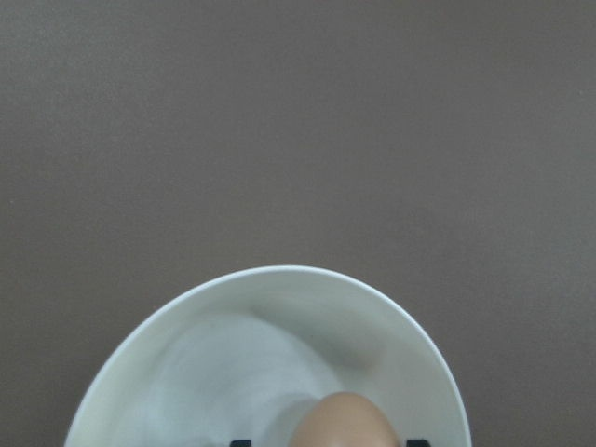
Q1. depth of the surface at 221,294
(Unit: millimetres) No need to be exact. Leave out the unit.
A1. 146

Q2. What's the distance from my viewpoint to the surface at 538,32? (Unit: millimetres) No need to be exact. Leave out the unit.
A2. 231

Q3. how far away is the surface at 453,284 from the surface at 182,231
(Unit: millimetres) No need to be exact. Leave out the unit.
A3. 121

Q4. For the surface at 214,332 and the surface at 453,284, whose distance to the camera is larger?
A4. surface at 453,284

